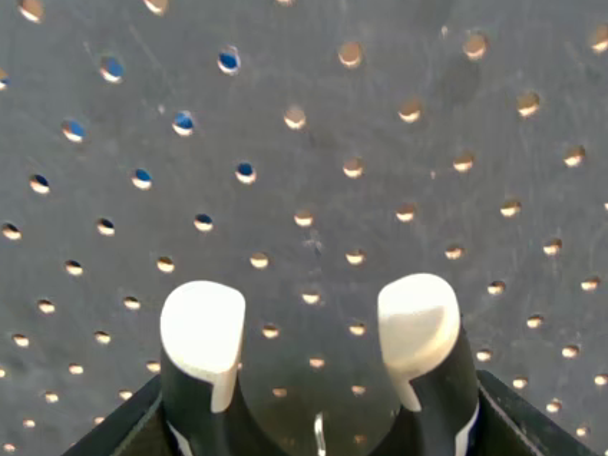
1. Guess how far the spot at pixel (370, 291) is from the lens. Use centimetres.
12.9 cm.
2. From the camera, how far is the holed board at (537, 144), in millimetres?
106 mm.
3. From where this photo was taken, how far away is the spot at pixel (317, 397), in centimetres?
15.2 cm.
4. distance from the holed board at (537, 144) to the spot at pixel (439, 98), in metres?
0.026 m.
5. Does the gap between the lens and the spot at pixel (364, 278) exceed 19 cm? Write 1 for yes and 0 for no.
0
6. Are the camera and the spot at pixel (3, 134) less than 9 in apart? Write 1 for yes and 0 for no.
1
